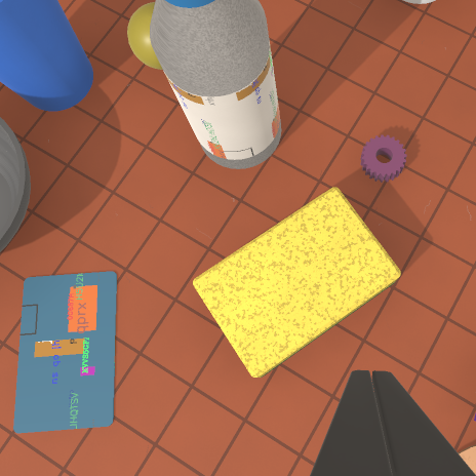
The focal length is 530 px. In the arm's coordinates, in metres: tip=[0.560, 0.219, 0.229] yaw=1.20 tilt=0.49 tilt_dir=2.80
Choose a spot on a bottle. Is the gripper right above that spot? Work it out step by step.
Bottle: at (220, 68)
Spot straight below the gripper: (344, 376)
Gap right in the image ~ -0.060 m
Gap up in the image ~ 0.125 m
Image right, in the arm's axes = (cos(yaw), sin(yaw)) = (cos(1.20), sin(1.20)) = (0.362, 0.932)
Image up, in the arm's axes = (-sin(yaw), cos(yaw)) = (-0.932, 0.362)
Move = gap right * image right + gap up * image up = -0.060 * (0.362, 0.932) + 0.125 * (-0.932, 0.362) = (-0.138, -0.011) m
New position = tip + move = (0.560, 0.219) + (-0.138, -0.011) = (0.422, 0.208) m
Length of the move = sqrt((-0.138)**2 + (-0.011)**2) = 0.138 m
Lined up (within 0.02 m)? 0.138 >= 0.02, so no
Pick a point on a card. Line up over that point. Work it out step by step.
Card: at (67, 353)
Spot straight below the gripper: (344, 376)
Gap right in the image ~ -0.156 m
Gap up in the image ~ 0.008 m
Image right, in the arm's axes = (cos(yaw), sin(yaw)) = (cos(1.20), sin(1.20)) = (0.362, 0.932)
Image up, in the arm's axes = (-sin(yaw), cos(yaw)) = (-0.932, 0.362)
Move = gap right * image right + gap up * image up = -0.156 * (0.362, 0.932) + 0.008 * (-0.932, 0.362) = (-0.064, -0.142) m
New position = tip + move = (0.560, 0.219) + (-0.064, -0.142) = (0.496, 0.077) m
Length of the move = sqrt((-0.064)**2 + (-0.142)**2) = 0.156 m
Already lined up (within 0.02 m)? 0.156 >= 0.02, so no
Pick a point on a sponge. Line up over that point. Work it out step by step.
Sponge: at (295, 281)
Spot straight below the gripper: (344, 376)
Gap right in the image ~ -0.028 m
Gap up in the image ~ 0.048 m
Image right, in the arm's axes = (cos(yaw), sin(yaw)) = (cos(1.20), sin(1.20)) = (0.362, 0.932)
Image up, in the arm's axes = (-sin(yaw), cos(yaw)) = (-0.932, 0.362)
Move = gap right * image right + gap up * image up = -0.028 * (0.362, 0.932) + 0.048 * (-0.932, 0.362) = (-0.055, -0.009) m
New position = tip + move = (0.560, 0.219) + (-0.055, -0.009) = (0.505, 0.210) m
Length of the move = sqrt((-0.055)**2 + (-0.009)**2) = 0.056 m
Already lined up (within 0.02 m)? 0.056 >= 0.02, so no
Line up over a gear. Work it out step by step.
Gear: at (387, 150)
Spot straight below the gripper: (344, 376)
Gap right in the image ~ 0.023 m
Gap up in the image ~ 0.133 m
Image right, in the arm's axes = (cos(yaw), sin(yaw)) = (cos(1.20), sin(1.20)) = (0.362, 0.932)
Image up, in the arm's axes = (-sin(yaw), cos(yaw)) = (-0.932, 0.362)
Move = gap right * image right + gap up * image up = 0.023 * (0.362, 0.932) + 0.133 * (-0.932, 0.362) = (-0.116, 0.070) m
New position = tip + move = (0.560, 0.219) + (-0.116, 0.070) = (0.444, 0.289) m
Length of the move = sqrt((-0.116)**2 + 0.070**2) = 0.135 m
Already lined up (within 0.02 m)? 0.135 >= 0.02, so no
